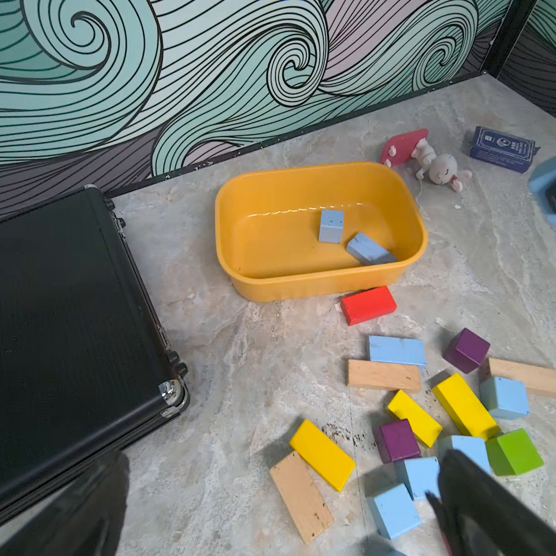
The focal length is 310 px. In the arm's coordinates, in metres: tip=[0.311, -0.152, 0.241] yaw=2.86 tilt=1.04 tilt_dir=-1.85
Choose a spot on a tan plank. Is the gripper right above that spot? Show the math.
Tan plank: at (311, 516)
Spot straight below the gripper: (286, 484)
Error right in the image ≈ 0.020 m
Error up in the image ≈ -0.021 m
Image right, in the arm's axes = (cos(yaw), sin(yaw)) = (cos(2.86), sin(2.86)) = (-0.961, 0.278)
Image up, in the arm's axes = (-sin(yaw), cos(yaw)) = (-0.278, -0.961)
Move = error right * image right + error up * image up = 0.020 * (-0.961, 0.278) + (-0.021) * (-0.278, -0.961) = (-0.013, 0.026) m
Goal = tip + move = (0.311, -0.152) + (-0.013, 0.026) = (0.298, -0.126) m
Distance to move = sqrt((-0.013)^2 + 0.026^2) = 0.029 m
Lined up (within 0.02 m)? 0.029 >= 0.02, so no
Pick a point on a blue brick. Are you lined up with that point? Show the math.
Blue brick: at (392, 506)
Spot straight below the gripper: (286, 484)
Error right in the image ≈ 0.088 m
Error up in the image ≈ -0.015 m
Image right, in the arm's axes = (cos(yaw), sin(yaw)) = (cos(2.86), sin(2.86)) = (-0.961, 0.278)
Image up, in the arm's axes = (-sin(yaw), cos(yaw)) = (-0.278, -0.961)
Move = error right * image right + error up * image up = 0.088 * (-0.961, 0.278) + (-0.015) * (-0.278, -0.961) = (-0.080, 0.039) m
Goal = tip + move = (0.311, -0.152) + (-0.080, 0.039) = (0.231, -0.113) m
Distance to move = sqrt((-0.080)^2 + 0.039^2) = 0.089 m
Lined up (within 0.02 m)? 0.089 >= 0.02, so no
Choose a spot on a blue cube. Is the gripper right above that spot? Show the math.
Blue cube: at (503, 392)
Spot straight below the gripper: (286, 484)
Error right in the image ≈ 0.213 m
Error up in the image ≈ 0.072 m
Image right, in the arm's axes = (cos(yaw), sin(yaw)) = (cos(2.86), sin(2.86)) = (-0.961, 0.278)
Image up, in the arm's axes = (-sin(yaw), cos(yaw)) = (-0.278, -0.961)
Move = error right * image right + error up * image up = 0.213 * (-0.961, 0.278) + 0.072 * (-0.278, -0.961) = (-0.225, -0.010) m
Goal = tip + move = (0.311, -0.152) + (-0.225, -0.010) = (0.086, -0.162) m
Distance to move = sqrt((-0.225)^2 + (-0.010)^2) = 0.225 m
Lined up (within 0.02 m)? 0.225 >= 0.02, so no
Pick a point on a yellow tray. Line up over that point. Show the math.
Yellow tray: at (277, 263)
Spot straight below the gripper: (286, 484)
Error right in the image ≈ -0.010 m
Error up in the image ≈ 0.237 m
Image right, in the arm's axes = (cos(yaw), sin(yaw)) = (cos(2.86), sin(2.86)) = (-0.961, 0.278)
Image up, in the arm's axes = (-sin(yaw), cos(yaw)) = (-0.278, -0.961)
Move = error right * image right + error up * image up = -0.010 * (-0.961, 0.278) + 0.237 * (-0.278, -0.961) = (-0.056, -0.231) m
Goal = tip + move = (0.311, -0.152) + (-0.056, -0.231) = (0.255, -0.383) m
Distance to move = sqrt((-0.056)^2 + (-0.231)^2) = 0.238 m
Lined up to begin with (within 0.02 m)? 0.238 >= 0.02, so no
